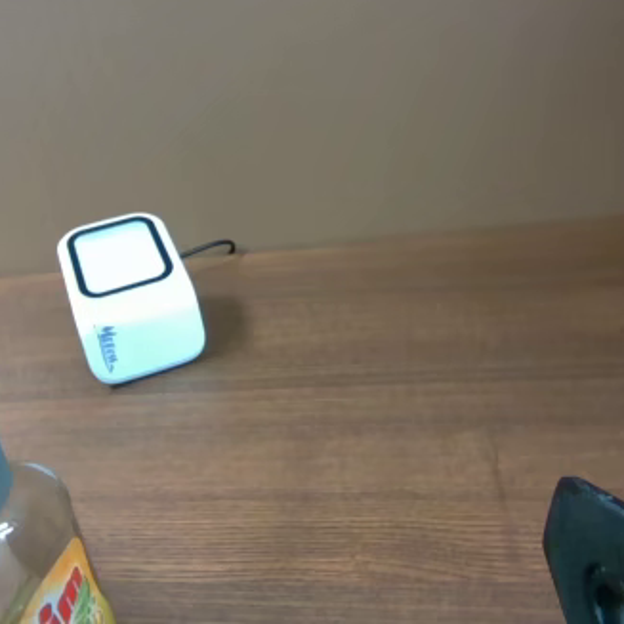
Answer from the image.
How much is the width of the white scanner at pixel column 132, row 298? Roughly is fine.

Approx. 9 centimeters

